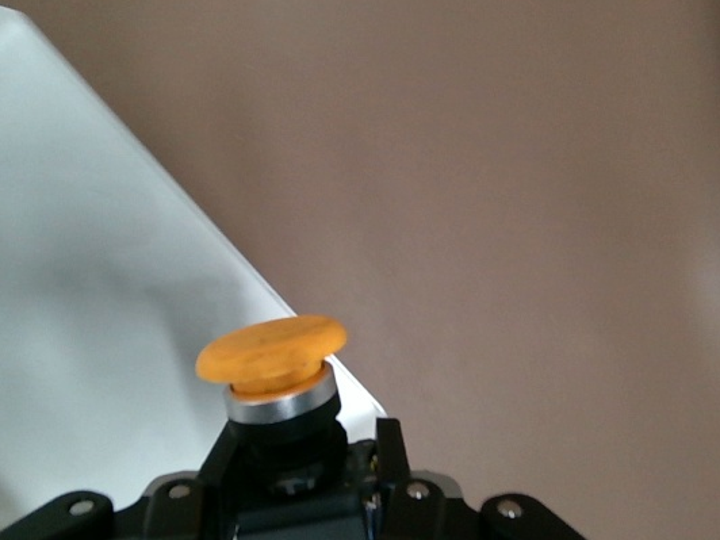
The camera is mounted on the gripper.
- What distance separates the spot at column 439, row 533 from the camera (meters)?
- 0.102 m
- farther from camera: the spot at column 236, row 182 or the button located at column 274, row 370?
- the spot at column 236, row 182
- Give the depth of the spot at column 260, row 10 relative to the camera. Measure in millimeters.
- 456 mm
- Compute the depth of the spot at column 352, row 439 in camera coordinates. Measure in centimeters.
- 26.0 cm
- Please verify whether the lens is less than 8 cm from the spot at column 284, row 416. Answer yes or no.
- no
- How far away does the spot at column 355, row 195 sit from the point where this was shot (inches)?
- 18.5 in
